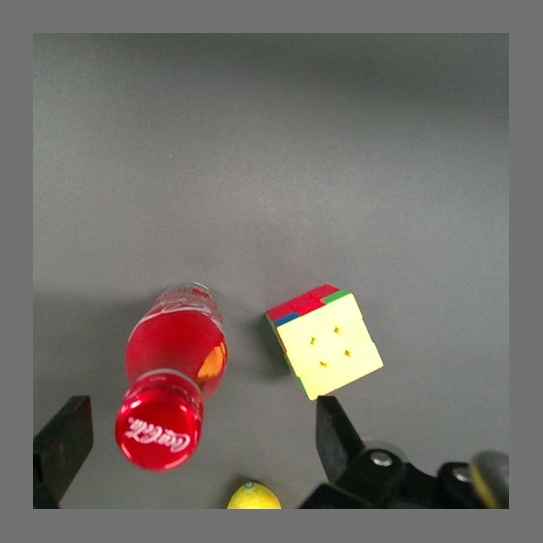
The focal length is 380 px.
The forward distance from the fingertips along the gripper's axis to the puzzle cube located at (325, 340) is 9.9 centimetres.
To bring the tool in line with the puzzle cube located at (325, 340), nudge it right.
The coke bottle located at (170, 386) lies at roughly 13.0 centimetres from the camera.
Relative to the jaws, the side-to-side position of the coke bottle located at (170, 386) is 0.8 centimetres left.
